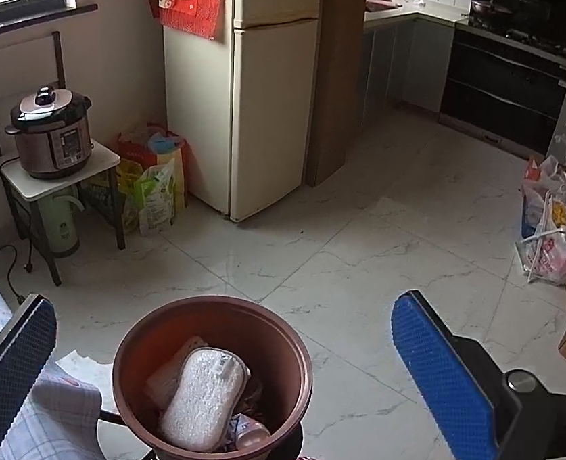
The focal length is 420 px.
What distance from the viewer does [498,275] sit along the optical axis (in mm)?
1743

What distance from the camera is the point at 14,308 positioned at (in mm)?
1310

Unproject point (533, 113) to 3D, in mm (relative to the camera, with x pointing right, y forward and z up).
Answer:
(1820, 2502, 747)

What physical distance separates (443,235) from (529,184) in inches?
25.90

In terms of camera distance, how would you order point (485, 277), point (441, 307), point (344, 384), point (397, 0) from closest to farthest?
point (344, 384), point (441, 307), point (485, 277), point (397, 0)

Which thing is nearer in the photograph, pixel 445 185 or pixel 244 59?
pixel 244 59

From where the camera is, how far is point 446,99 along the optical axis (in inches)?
113.76

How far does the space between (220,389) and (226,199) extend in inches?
51.63

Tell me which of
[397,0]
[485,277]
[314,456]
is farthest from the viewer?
[397,0]

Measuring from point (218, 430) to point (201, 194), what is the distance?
148.7cm

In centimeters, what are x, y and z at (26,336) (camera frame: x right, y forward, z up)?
(-6.4, 9.0, -3.0)

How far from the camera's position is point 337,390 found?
1.26 m

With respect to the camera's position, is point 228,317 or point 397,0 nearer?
point 228,317

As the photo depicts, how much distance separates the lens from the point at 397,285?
165.9 centimetres

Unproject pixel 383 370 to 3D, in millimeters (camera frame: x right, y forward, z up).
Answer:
(351, 1339, -480)

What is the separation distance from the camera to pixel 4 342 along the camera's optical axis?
0.268 feet

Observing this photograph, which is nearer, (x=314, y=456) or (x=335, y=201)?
(x=314, y=456)

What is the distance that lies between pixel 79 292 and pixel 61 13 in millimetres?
1094

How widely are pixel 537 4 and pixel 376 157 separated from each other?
1827 millimetres

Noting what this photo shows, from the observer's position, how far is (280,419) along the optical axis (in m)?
0.56

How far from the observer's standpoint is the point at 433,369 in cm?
9.7

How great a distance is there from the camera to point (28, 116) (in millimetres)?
1092

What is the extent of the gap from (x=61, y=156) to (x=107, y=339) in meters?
0.64
